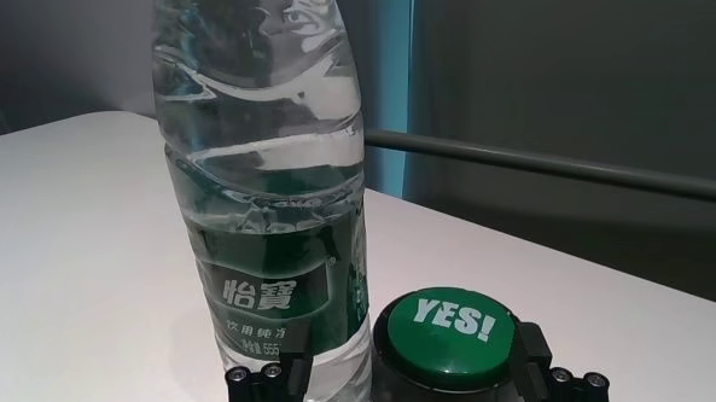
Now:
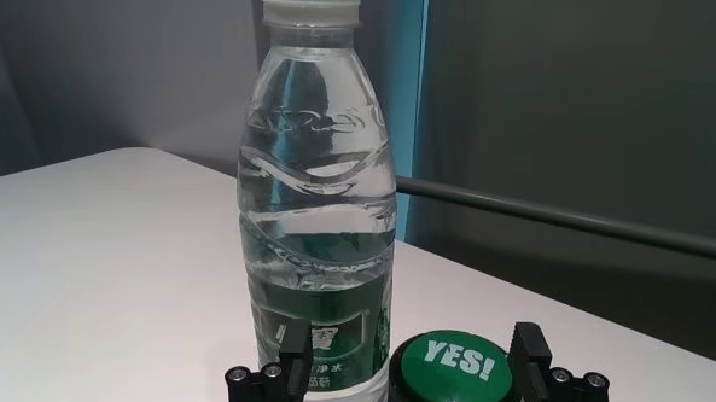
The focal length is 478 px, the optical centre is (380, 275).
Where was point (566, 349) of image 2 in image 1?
[572, 304]
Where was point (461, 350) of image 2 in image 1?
[456, 308]
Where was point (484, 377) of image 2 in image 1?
[483, 337]
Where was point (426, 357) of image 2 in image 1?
[416, 318]
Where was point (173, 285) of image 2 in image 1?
[141, 253]
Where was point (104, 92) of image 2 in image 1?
[66, 53]
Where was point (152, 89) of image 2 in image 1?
[117, 47]
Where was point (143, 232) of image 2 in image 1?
[110, 199]
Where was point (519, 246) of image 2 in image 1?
[517, 202]
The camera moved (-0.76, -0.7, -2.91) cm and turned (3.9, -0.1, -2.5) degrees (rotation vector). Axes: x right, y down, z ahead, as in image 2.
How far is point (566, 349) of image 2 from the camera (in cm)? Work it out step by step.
Match in image 1: (572, 304)
Lens distortion: small
Corrected for the turn = (572, 304) rotated by (-3.9, 0.1, 2.5) degrees = (572, 345)
Parallax in x = 572 − 566 = 6 px, too small to triangulate
Depth ≈ 30.2 cm
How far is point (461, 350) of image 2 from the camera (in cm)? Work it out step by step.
Match in image 1: (456, 308)
Lens distortion: small
Corrected for the turn = (456, 308) rotated by (-3.9, 0.1, 2.5) degrees = (455, 344)
Parallax in x = 455 − 461 = -6 px, too small to triangulate
Depth ≈ 24.8 cm
